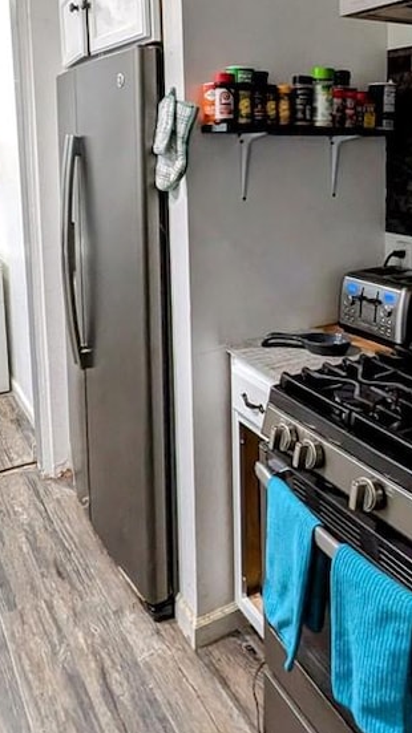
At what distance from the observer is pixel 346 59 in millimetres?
1899

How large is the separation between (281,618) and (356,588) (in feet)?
1.02

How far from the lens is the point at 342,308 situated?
80.8 inches

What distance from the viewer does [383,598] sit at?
45.7 inches

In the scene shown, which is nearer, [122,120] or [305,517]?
[305,517]

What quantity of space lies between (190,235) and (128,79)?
1.64 feet

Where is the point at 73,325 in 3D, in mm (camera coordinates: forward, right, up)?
(2390, -477, 170)

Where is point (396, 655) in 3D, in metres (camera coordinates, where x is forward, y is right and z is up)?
(1.15, 0.32, -0.45)

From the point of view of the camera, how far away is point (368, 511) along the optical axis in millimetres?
1228

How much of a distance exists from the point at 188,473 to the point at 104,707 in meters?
0.64

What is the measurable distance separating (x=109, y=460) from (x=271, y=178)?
1.14 m

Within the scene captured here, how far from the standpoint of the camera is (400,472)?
117 centimetres

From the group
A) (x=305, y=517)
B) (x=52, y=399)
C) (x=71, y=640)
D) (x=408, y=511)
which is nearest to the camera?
(x=408, y=511)

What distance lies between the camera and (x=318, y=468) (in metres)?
1.38

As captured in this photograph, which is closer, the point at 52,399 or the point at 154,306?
the point at 154,306

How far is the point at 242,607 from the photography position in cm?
213

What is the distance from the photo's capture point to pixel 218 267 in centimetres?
187

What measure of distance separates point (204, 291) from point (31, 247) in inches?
54.0

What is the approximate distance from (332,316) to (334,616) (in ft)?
3.48

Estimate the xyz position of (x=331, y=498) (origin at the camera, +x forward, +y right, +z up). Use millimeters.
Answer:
(1340, 254, -247)

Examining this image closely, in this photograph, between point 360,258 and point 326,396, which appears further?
point 360,258

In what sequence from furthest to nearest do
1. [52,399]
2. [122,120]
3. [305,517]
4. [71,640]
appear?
[52,399]
[71,640]
[122,120]
[305,517]

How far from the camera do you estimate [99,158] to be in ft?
6.66
